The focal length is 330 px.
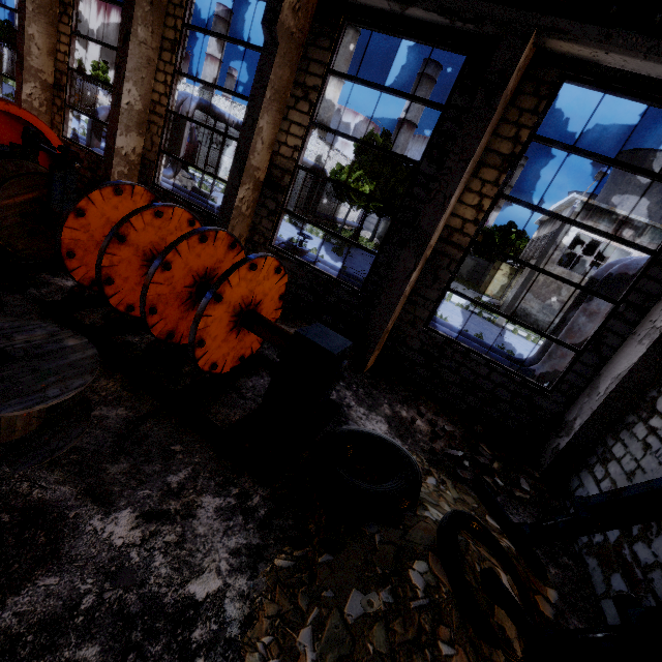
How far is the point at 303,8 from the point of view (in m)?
6.89

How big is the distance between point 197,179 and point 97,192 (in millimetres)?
29953

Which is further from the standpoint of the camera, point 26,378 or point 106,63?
point 106,63

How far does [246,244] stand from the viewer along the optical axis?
902cm

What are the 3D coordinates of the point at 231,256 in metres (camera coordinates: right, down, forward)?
(-1.60, -1.21, 5.32)

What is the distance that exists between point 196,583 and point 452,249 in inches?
266

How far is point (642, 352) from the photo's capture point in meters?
5.39

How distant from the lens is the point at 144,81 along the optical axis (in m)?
9.03

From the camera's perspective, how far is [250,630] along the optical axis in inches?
103

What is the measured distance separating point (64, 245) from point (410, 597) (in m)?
6.12

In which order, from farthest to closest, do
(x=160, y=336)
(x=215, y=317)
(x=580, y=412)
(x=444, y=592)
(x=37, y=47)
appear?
(x=37, y=47) → (x=580, y=412) → (x=160, y=336) → (x=215, y=317) → (x=444, y=592)

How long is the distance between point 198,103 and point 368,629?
2204 cm

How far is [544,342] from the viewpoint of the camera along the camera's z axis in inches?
410

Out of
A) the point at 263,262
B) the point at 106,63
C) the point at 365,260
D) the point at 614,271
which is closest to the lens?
the point at 263,262

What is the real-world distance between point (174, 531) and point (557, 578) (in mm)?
4824

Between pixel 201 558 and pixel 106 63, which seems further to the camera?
pixel 106 63

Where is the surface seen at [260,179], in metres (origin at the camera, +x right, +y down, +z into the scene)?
(-1.78, -3.81, 8.31)

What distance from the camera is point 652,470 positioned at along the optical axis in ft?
14.8

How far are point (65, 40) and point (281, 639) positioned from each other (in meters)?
15.9

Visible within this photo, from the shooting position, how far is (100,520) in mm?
2885

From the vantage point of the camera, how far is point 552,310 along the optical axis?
25641 mm

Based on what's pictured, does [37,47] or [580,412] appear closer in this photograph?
[580,412]

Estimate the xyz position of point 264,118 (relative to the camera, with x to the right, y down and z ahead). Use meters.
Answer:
(-1.50, -4.78, 7.45)
